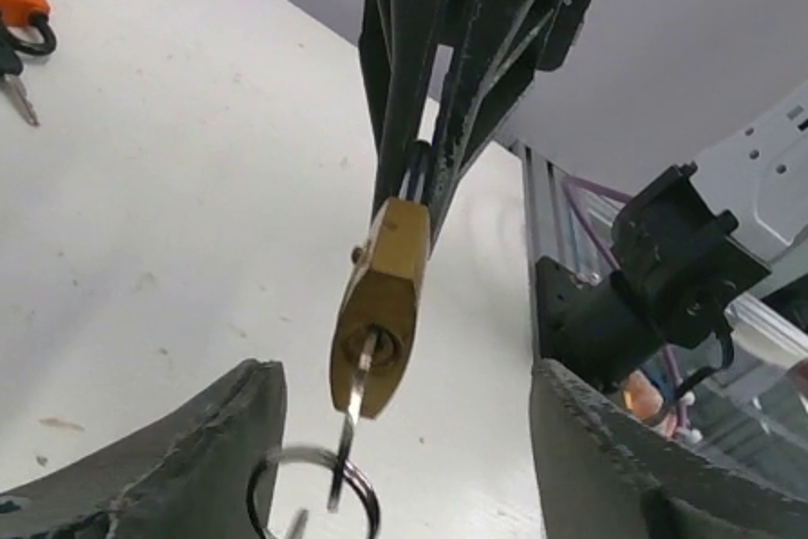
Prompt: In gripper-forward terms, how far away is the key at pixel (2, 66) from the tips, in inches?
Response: 8.8 in

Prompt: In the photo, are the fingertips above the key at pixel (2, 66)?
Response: no

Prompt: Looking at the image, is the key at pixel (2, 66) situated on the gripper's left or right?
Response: left

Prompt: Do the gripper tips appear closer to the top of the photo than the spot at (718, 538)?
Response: yes

